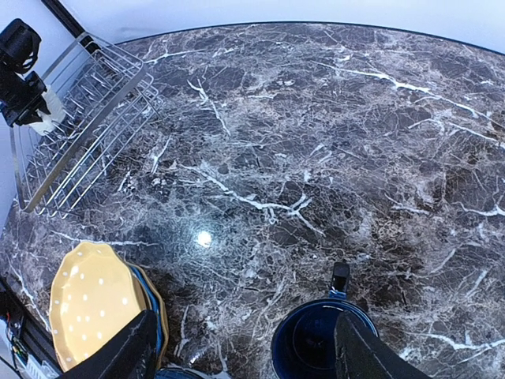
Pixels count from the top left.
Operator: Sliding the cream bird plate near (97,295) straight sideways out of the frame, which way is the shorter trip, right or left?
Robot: left
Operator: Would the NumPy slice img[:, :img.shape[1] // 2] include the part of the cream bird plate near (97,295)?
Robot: yes
